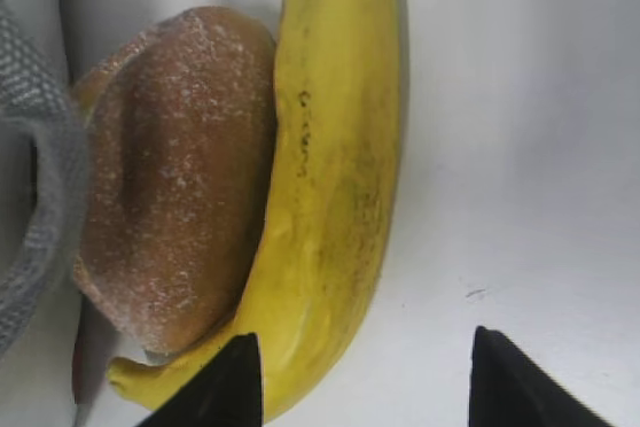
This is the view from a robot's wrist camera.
<question>Locate the banana and estimate the distance from the camera (mm).</question>
<answer>(327, 207), 160 mm</answer>
<question>How far would the fingers have to move in a straight line to touch the bread at (172, 171)?</question>
<answer>roughly 77 mm</answer>
